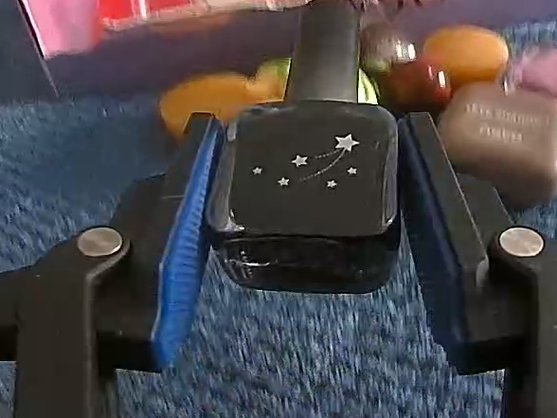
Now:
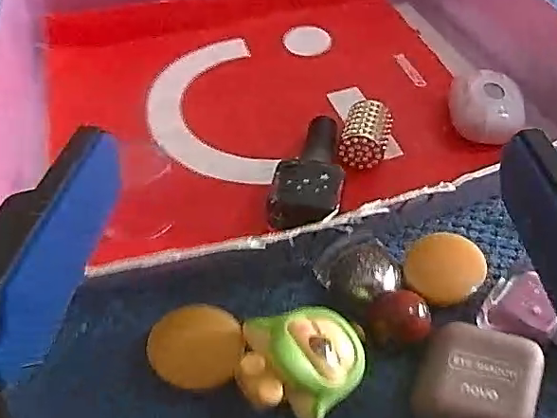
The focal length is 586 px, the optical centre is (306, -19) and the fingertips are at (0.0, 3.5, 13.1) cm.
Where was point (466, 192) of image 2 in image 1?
out of view
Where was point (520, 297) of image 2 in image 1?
[543, 65]
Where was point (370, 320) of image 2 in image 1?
[389, 83]
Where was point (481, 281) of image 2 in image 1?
[502, 61]
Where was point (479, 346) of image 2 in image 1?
[500, 100]
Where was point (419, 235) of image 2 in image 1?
[439, 29]
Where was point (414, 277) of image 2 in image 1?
[433, 54]
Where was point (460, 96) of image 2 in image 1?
out of view
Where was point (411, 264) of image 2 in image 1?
[431, 47]
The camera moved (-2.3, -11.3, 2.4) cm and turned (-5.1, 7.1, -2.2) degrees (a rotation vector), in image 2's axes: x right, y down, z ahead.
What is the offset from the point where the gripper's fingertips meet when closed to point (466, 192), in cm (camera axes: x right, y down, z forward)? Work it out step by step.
In image 1: out of view, so can't triangulate
Depth ≈ 25.4 cm
Right of the camera ≈ 7.5 cm
Down from the camera ≈ 9.9 cm
Offset = (right, down, depth) - fingertips = (7.5, 9.9, 25.4) - (0.0, 3.5, 13.1) = (7.5, 6.4, 12.3) cm
Would the fingertips close on that exact spot? no
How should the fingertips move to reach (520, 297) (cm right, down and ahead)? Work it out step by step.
In image 1: (543, 65)
Lens distortion: too large to triangulate
Depth ≈ 20.4 cm
Right of the camera ≈ 8.8 cm
Down from the camera ≈ 13.0 cm
Offset = (right, down, depth) - fingertips = (8.8, 13.0, 20.4) - (0.0, 3.5, 13.1) = (8.8, 9.5, 7.3) cm
Would the fingertips close on that exact spot? no
